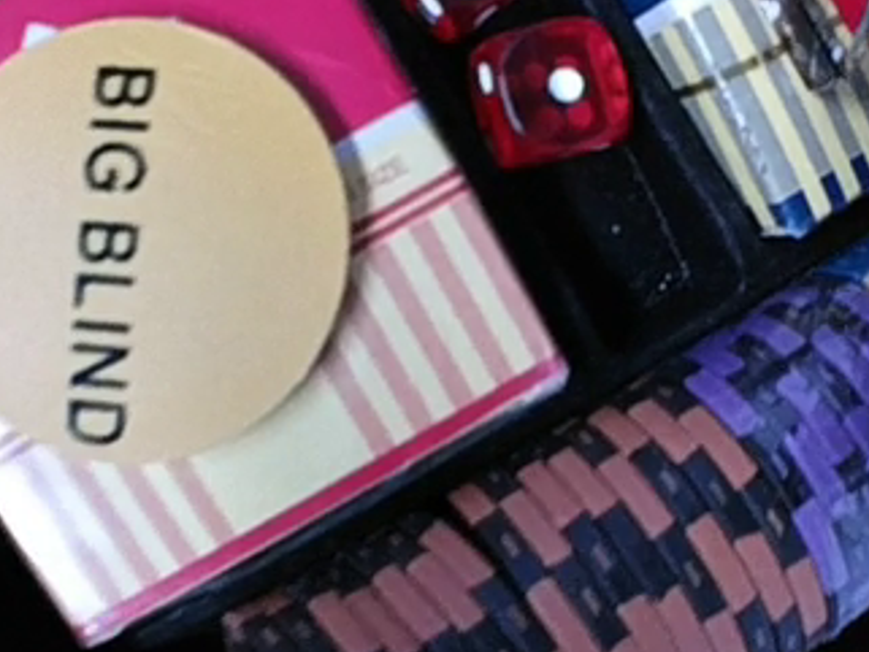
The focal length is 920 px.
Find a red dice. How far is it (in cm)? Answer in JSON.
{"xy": [548, 79], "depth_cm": 10.2}
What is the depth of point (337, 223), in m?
0.093
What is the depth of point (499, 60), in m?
0.101
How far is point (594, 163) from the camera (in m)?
0.118
